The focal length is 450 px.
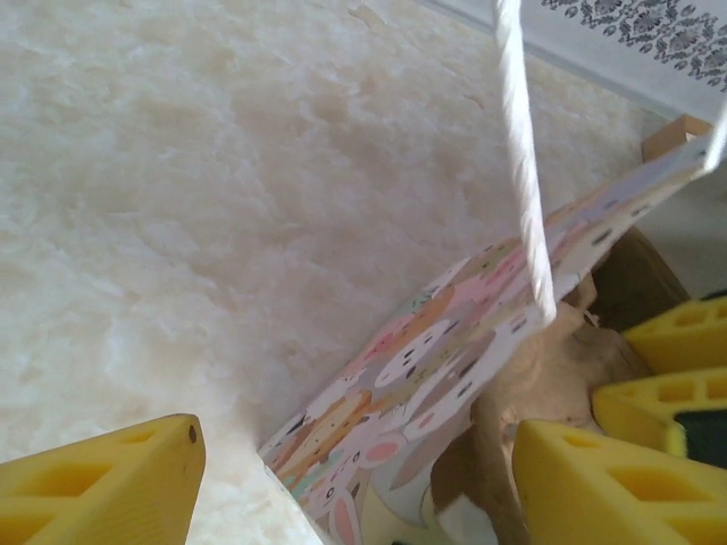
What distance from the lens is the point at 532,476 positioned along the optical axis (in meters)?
0.09

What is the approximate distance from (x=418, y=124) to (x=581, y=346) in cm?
35.6

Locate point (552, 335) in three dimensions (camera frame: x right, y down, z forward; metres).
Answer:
(0.071, 0.021, 0.160)

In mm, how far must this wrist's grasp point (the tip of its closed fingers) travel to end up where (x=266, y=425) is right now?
250

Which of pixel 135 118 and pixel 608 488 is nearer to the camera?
pixel 608 488

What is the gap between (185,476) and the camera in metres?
0.09

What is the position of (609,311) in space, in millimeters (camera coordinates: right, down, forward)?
(139, 19, 243)

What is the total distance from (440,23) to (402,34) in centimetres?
6.2

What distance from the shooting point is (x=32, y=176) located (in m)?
0.33

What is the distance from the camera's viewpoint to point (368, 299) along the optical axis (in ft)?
1.26

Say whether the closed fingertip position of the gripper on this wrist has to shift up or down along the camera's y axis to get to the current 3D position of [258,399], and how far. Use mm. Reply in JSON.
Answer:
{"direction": "down", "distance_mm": 56}

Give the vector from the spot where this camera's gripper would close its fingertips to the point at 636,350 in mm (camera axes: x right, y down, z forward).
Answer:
(111, -5, 83)

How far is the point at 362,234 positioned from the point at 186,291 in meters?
0.16

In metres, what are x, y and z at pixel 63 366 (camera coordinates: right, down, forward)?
(-0.196, 0.060, 0.296)

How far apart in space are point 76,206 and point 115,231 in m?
0.03

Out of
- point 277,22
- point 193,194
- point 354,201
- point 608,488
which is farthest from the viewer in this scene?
point 277,22

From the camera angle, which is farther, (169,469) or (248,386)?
(248,386)

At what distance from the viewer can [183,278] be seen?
1.115 ft

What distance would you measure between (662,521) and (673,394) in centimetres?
10.3

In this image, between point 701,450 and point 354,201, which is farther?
point 354,201

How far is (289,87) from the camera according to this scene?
1.411ft

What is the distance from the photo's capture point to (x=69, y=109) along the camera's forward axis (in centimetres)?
35.5

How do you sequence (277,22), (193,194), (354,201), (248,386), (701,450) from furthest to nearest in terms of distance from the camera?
(277,22), (354,201), (193,194), (248,386), (701,450)

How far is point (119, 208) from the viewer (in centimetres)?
34.2

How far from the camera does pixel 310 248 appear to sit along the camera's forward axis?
0.38m

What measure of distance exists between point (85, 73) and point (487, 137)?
392 millimetres

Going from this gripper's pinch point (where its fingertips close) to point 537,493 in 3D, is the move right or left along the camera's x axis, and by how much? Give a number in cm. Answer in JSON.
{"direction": "right", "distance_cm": 3.3}
